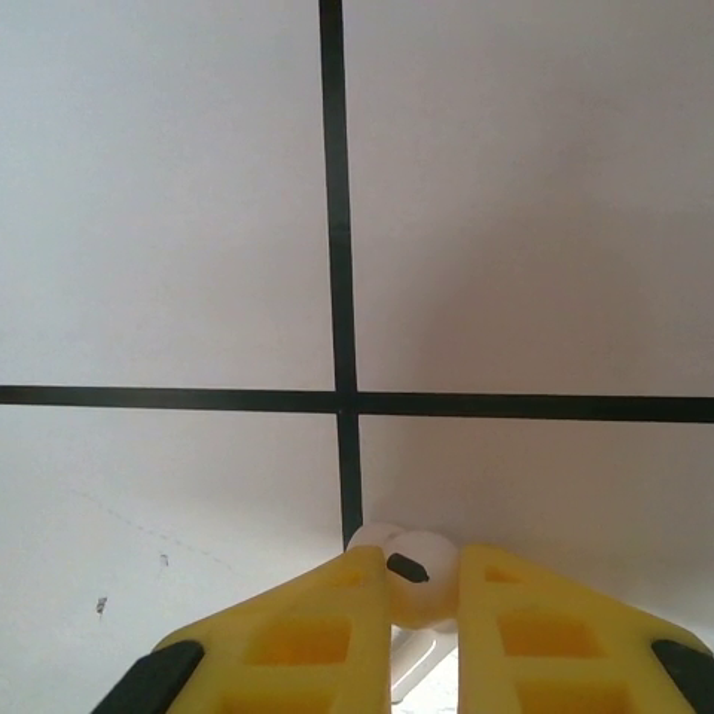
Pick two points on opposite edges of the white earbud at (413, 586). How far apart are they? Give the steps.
Physical span ≈ 2.6 cm
Endpoints: (396, 525), (436, 663)
Apparent span = √((436 - 396)² + (663 - 525)²) = 144 px
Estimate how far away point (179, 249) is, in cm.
10.5
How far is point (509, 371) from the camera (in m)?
0.094
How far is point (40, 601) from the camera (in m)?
0.124
